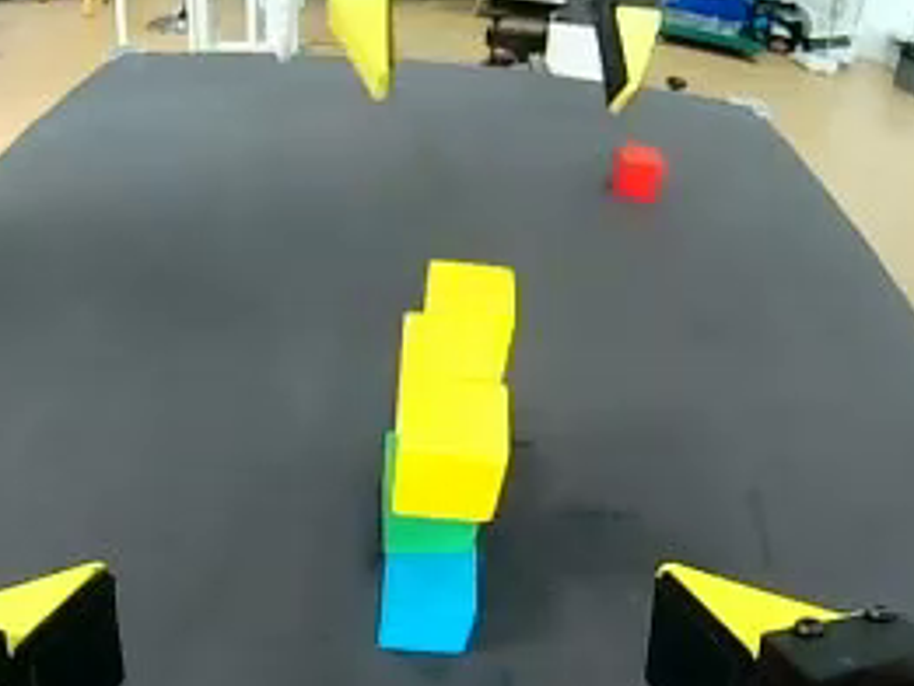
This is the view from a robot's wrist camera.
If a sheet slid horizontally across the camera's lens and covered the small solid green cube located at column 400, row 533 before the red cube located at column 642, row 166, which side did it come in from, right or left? Left
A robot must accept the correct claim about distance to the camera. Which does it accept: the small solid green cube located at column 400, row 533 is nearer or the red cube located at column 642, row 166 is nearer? The small solid green cube is nearer
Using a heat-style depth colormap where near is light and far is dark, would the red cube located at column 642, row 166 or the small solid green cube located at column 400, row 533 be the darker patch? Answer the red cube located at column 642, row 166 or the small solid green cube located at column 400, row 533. The red cube
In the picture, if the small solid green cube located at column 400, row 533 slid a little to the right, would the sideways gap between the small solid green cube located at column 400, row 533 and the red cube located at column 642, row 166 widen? No
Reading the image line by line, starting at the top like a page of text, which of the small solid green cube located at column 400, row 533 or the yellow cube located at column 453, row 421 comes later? The small solid green cube
